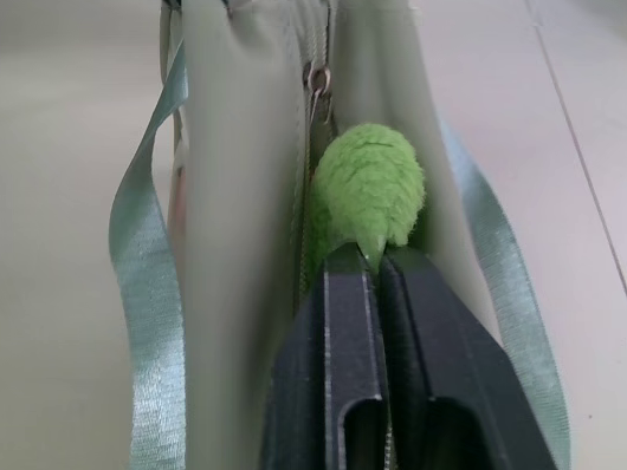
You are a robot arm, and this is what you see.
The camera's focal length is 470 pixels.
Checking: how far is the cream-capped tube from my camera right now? This image doesn't seem to have a cream-capped tube in it.
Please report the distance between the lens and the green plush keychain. 9.0 centimeters
